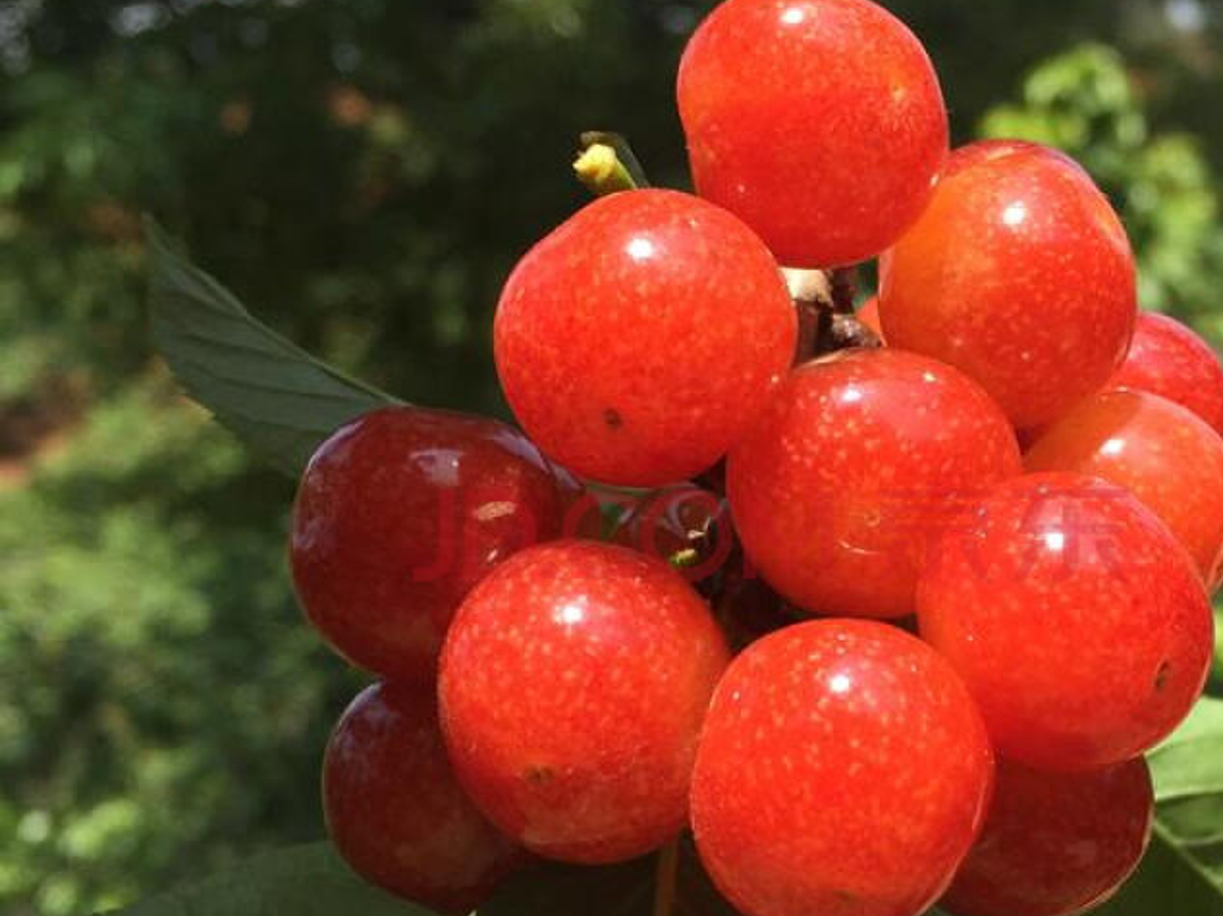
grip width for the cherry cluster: 6.6 centimetres
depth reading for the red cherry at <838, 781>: 15.8 centimetres
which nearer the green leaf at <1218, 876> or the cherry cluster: the cherry cluster
